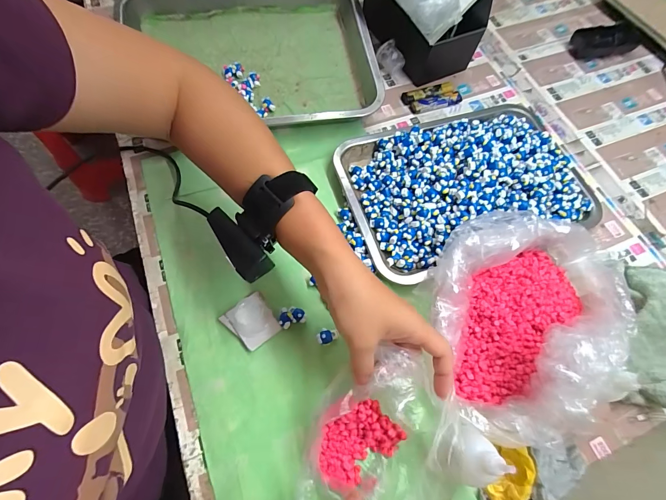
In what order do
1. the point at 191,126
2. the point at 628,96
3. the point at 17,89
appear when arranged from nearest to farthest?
the point at 17,89 → the point at 191,126 → the point at 628,96

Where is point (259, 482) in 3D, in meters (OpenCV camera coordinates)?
(-0.066, 0.209, 0.296)

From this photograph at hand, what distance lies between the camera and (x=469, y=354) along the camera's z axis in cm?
33.5

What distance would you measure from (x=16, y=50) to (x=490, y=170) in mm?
410

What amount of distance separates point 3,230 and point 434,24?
0.53 m

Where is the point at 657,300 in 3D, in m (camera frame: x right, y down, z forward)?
(0.348, 0.054, 0.352)

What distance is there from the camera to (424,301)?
34.6 cm

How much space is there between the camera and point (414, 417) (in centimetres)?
29.3

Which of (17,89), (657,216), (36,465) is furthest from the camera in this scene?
(657,216)

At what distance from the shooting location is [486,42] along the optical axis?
1.853ft

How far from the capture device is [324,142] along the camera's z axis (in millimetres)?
471

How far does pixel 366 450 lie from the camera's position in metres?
0.31

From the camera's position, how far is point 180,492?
413 millimetres

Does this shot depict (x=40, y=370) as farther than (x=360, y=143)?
No

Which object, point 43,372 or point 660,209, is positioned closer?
point 43,372

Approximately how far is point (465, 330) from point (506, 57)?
48.7cm

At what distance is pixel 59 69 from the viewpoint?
19.3 centimetres

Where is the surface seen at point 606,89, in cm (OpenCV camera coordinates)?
(44.2, -26.0, 53.3)

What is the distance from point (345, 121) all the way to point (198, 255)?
0.906 feet

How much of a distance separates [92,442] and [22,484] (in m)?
0.03

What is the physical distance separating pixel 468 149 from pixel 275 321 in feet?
1.01

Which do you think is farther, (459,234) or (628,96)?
(628,96)

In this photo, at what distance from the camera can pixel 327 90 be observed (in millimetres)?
515
